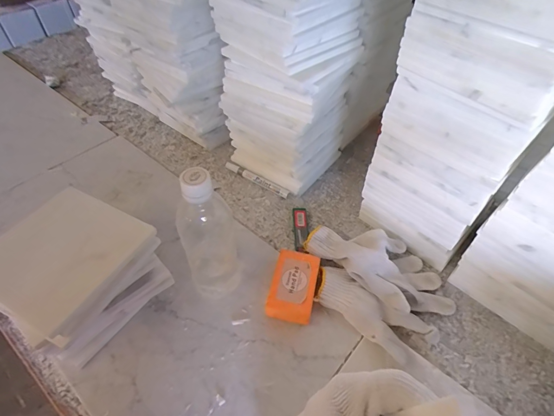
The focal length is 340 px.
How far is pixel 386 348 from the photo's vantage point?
1.387 ft

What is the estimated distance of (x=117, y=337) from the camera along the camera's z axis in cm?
43.6

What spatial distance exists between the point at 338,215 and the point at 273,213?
116mm

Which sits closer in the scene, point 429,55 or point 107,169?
point 429,55

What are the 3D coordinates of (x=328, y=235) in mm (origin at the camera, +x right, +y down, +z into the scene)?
(81, 42, 527)

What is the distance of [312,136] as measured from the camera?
549 millimetres

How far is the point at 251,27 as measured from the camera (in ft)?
1.50

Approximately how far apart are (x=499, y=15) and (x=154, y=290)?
478mm

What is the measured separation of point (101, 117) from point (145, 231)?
0.50m

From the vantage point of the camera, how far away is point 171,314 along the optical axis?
45.9 centimetres

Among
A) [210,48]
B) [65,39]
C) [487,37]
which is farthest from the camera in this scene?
[65,39]

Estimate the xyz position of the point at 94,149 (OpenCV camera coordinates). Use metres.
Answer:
(-0.380, -0.121, 0.704)

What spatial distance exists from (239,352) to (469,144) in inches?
14.43

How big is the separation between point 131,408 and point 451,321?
0.42 meters

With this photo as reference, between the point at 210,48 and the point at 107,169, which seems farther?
the point at 107,169

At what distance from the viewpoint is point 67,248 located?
1.294ft

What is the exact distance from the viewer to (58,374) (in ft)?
1.37

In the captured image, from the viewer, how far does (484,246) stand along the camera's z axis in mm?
436

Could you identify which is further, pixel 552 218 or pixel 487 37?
pixel 552 218

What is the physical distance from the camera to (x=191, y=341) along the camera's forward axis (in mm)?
435

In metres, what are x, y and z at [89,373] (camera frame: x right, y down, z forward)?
(-0.225, 0.200, 0.408)

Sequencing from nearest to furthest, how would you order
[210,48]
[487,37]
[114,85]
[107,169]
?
[487,37]
[210,48]
[107,169]
[114,85]

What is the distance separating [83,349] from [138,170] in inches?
13.60
